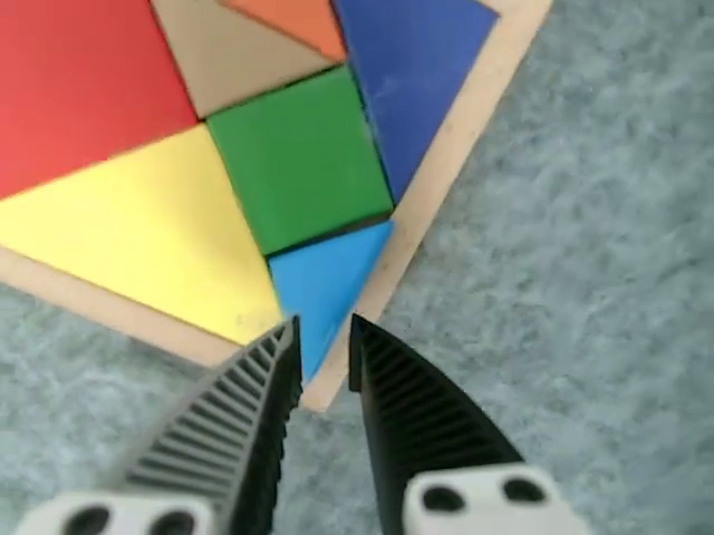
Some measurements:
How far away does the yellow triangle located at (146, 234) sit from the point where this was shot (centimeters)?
12.7 cm

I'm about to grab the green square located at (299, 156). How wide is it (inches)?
1.4 in

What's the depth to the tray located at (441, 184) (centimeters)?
12.3 cm

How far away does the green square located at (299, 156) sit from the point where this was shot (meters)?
0.120 m

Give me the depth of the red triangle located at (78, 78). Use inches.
4.5 in

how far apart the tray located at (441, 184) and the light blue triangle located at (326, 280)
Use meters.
0.037 m

